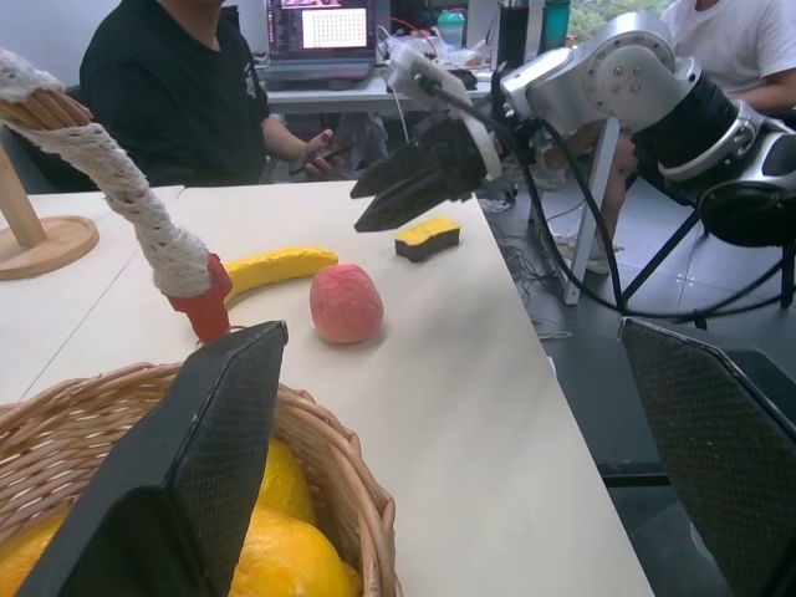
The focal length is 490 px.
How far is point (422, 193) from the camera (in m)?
0.367
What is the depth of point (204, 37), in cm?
95.2
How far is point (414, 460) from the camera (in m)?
0.309
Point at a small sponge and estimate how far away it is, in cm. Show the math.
Pixel: (435, 235)
Endpoints: (397, 252), (459, 226)
Apparent size = sqrt((459 - 397)^2 + (252 - 226)^2) = 67 px
Real size ≈ 7.5 cm
Depth = focal length * real size / apparent size = 490 * 7.5 / 67 = 54.9 cm
